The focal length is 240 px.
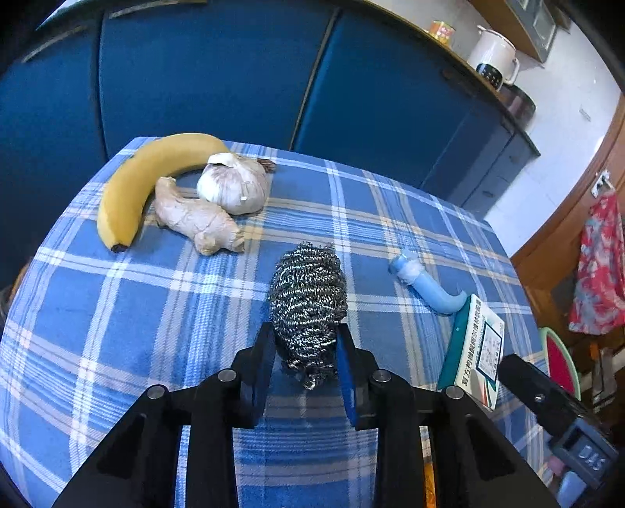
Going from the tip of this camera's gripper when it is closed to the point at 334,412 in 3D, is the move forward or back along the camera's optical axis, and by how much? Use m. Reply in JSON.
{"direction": "back", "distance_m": 0.019}

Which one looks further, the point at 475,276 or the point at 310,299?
the point at 475,276

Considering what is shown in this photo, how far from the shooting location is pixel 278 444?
0.311 feet

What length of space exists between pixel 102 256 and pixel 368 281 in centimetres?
19.3

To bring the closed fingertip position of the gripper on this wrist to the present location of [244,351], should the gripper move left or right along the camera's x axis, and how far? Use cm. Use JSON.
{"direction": "left", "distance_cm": 2.6}

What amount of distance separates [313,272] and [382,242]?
0.332 ft

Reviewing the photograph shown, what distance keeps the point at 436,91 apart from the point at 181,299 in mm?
644

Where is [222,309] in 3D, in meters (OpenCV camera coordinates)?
(-0.048, 0.024, 0.130)

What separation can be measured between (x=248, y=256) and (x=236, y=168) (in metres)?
0.063

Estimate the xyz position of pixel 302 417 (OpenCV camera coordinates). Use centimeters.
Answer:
(-0.2, 7.7, 10.6)

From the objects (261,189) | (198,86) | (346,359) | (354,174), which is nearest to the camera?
(346,359)

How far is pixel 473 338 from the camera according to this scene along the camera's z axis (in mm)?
141

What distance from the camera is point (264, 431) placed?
97mm

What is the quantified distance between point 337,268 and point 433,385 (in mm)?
106

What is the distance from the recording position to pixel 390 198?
0.247 metres

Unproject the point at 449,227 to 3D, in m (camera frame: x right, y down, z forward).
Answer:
(0.176, -0.049, 0.258)

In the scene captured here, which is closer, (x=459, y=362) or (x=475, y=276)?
(x=459, y=362)

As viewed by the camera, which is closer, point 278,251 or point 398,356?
point 398,356

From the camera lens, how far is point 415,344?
0.150 metres

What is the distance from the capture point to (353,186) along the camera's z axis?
0.779ft

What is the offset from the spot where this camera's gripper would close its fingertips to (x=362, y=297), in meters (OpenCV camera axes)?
(0.038, -0.013, 0.030)

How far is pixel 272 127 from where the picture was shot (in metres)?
0.402

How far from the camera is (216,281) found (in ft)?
0.454

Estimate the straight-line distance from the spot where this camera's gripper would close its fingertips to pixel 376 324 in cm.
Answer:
5.1

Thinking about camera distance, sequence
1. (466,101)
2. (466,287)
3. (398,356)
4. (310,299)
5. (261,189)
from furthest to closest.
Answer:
(466,101) → (466,287) → (261,189) → (398,356) → (310,299)

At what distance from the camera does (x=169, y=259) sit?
0.450 feet
